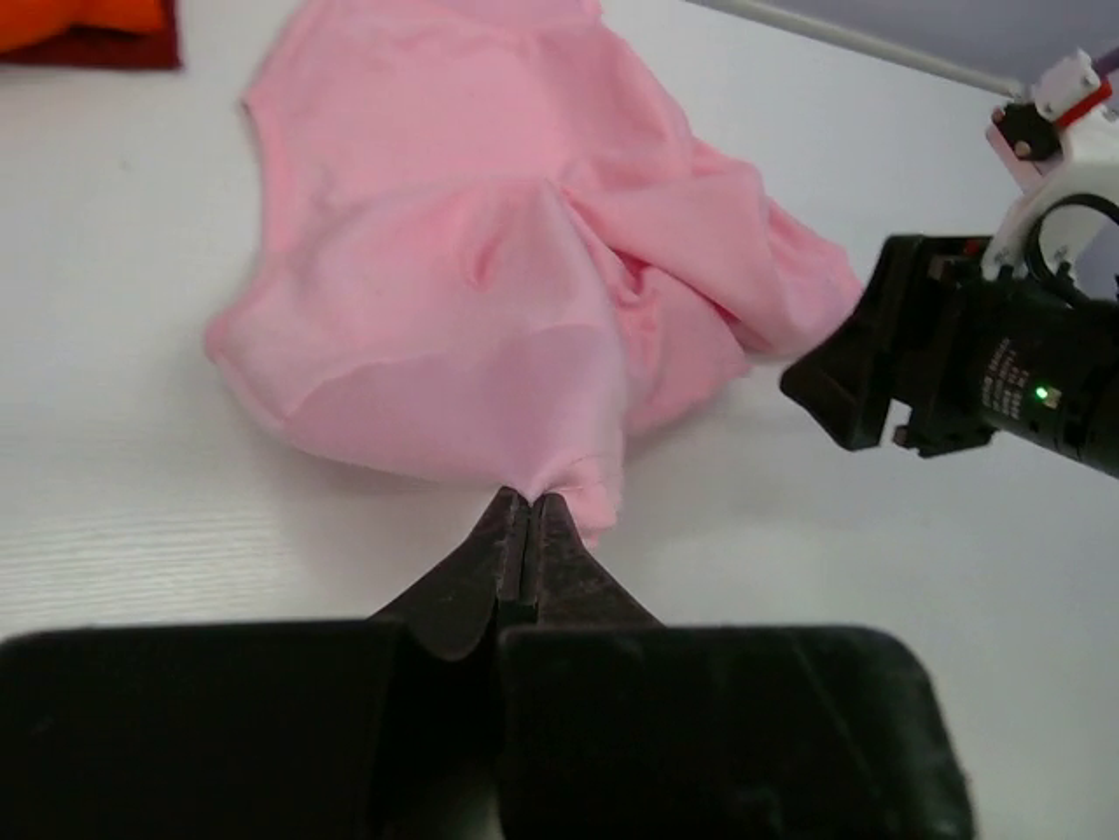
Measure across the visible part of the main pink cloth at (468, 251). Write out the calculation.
Physical size ≈ 32.7 cm
Edges: (273, 54), (644, 430)
Size in pixels = sqrt((644 - 273)^2 + (430 - 54)^2) = 528 px
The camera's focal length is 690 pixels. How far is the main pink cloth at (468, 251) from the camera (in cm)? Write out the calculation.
Distance from the camera = focal length * physical size / size in pixels = 690 * 32.7 / 528 = 42.7 cm
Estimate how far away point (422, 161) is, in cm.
42.9
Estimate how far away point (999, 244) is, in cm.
27.2
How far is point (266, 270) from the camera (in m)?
0.370
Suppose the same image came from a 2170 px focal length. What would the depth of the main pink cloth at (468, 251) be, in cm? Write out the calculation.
Distance from the camera = focal length * physical size / size in pixels = 2170 * 32.7 / 528 = 134.4 cm
